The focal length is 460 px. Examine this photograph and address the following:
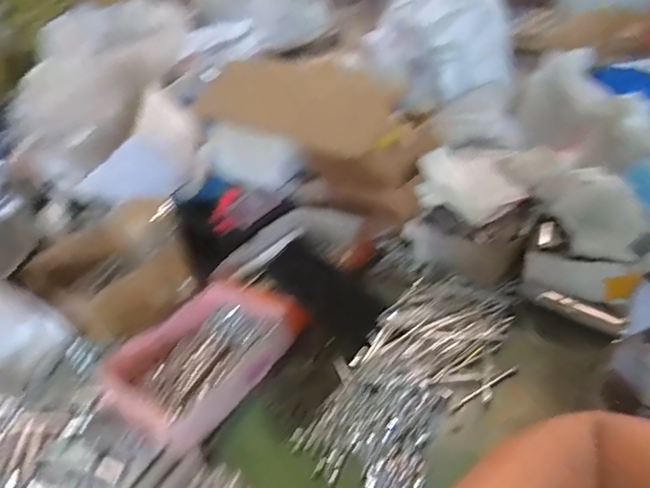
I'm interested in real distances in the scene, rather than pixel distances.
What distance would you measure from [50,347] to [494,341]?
1.862 ft

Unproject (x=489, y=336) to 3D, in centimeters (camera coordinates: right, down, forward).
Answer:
(18.7, 10.4, 50.6)

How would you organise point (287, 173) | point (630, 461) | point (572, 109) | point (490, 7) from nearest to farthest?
point (630, 461) < point (287, 173) < point (572, 109) < point (490, 7)

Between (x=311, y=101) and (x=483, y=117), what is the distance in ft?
2.817

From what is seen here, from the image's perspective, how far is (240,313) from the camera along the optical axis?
57.4 centimetres

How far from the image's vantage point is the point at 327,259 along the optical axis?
625 millimetres

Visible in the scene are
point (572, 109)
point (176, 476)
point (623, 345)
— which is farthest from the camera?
point (572, 109)

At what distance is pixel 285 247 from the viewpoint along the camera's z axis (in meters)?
0.603

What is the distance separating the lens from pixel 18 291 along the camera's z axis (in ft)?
2.082

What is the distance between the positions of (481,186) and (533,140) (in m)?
0.952

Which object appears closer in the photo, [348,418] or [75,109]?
[348,418]

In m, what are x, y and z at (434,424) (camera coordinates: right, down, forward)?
(0.111, 0.184, 0.458)

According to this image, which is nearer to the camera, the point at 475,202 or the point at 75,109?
the point at 475,202

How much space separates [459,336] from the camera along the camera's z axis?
52.0 centimetres

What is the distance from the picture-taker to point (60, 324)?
657mm

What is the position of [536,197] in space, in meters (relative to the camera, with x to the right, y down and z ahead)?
(0.284, -0.062, 0.591)

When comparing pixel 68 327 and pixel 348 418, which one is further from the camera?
pixel 68 327

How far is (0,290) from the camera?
619mm

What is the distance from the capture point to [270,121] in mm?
813

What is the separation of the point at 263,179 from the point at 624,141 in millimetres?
831

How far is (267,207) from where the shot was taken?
644 mm

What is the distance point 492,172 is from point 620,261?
0.198 m

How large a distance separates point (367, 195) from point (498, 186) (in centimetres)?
18.9
